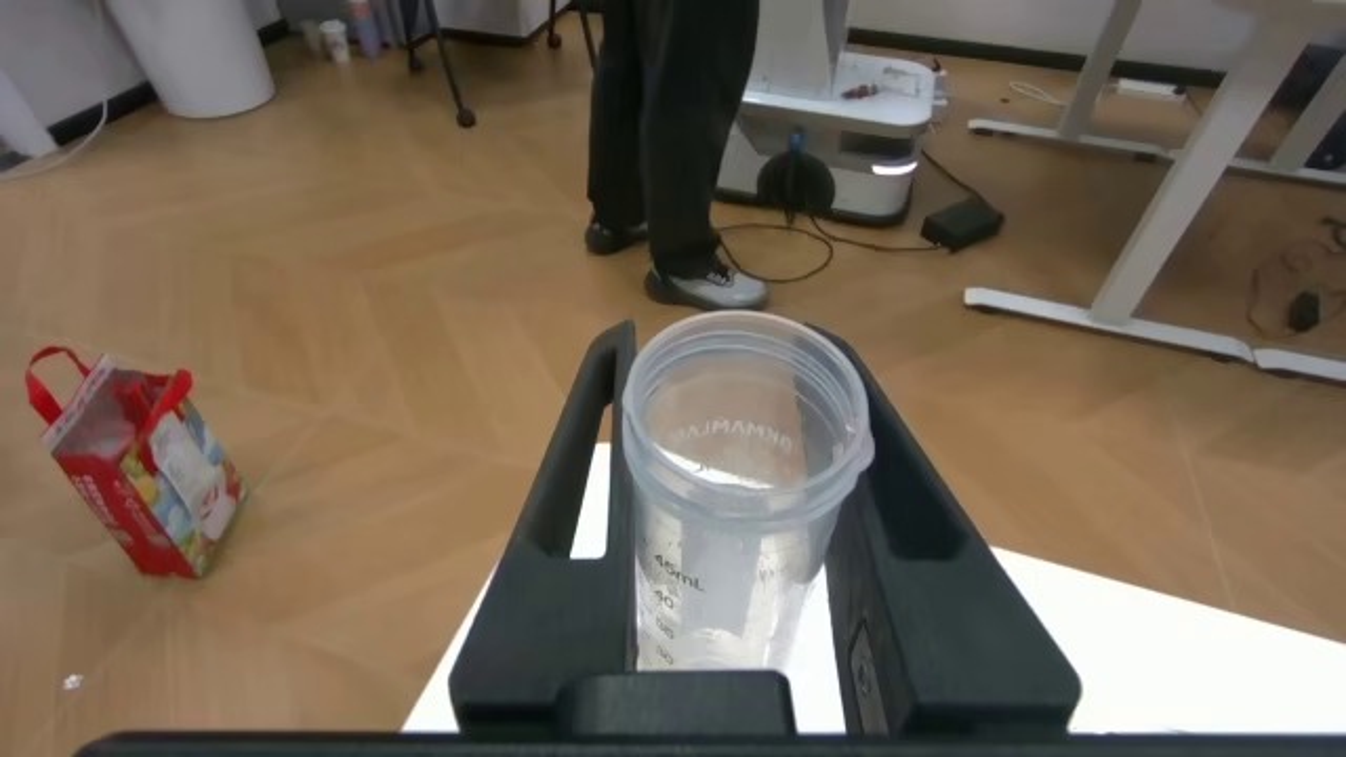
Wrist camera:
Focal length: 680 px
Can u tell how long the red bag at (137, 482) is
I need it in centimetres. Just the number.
34.7
